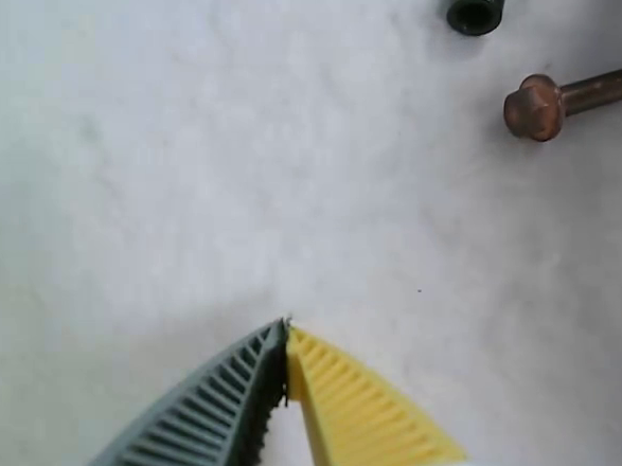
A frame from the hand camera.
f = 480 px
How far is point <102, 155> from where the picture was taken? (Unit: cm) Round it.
16 cm

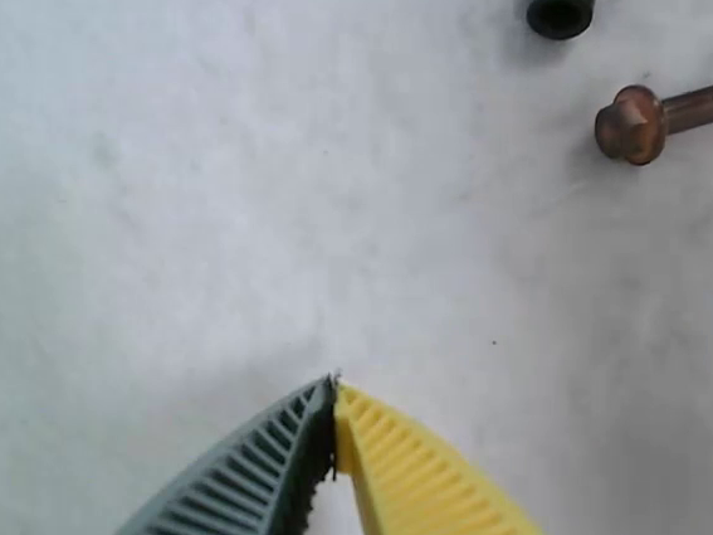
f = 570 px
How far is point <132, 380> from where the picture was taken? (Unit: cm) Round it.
15 cm

